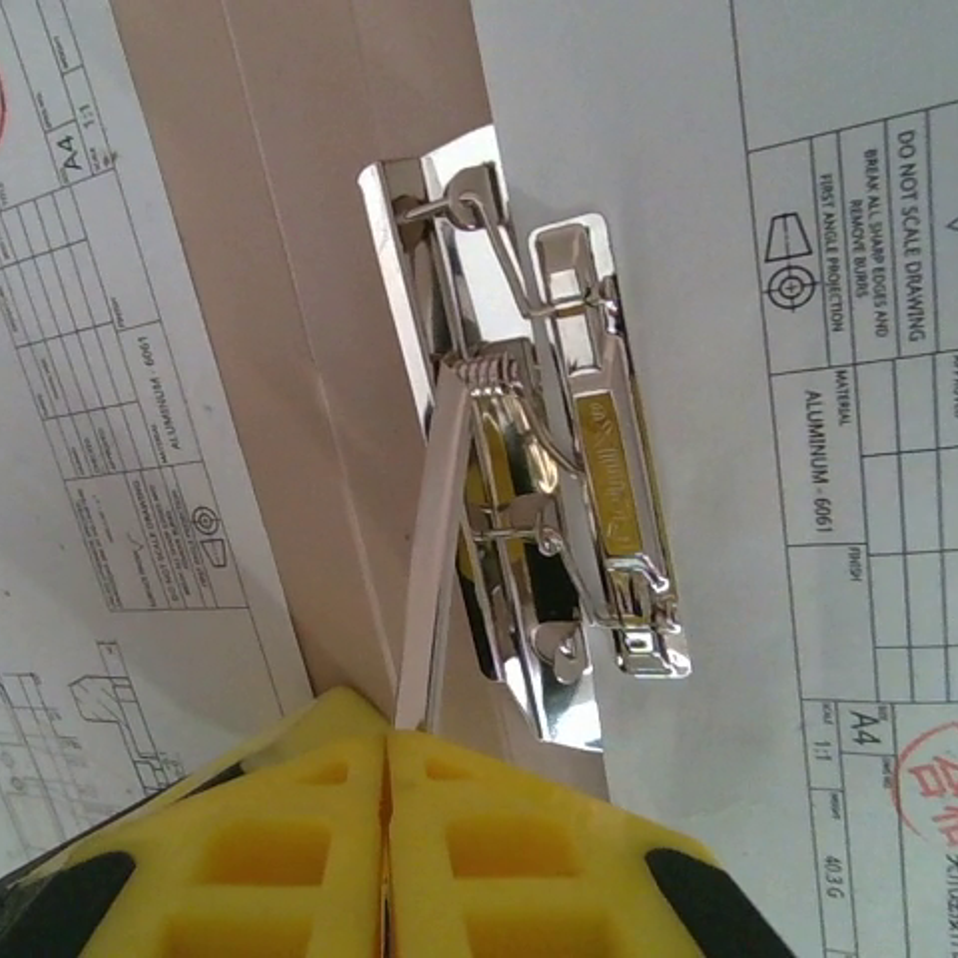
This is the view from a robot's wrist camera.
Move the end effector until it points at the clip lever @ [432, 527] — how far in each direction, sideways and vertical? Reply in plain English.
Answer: That's 0.2 inches to the right and 0.6 inches up.
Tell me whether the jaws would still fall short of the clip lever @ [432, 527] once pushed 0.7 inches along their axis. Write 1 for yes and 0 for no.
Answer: 1
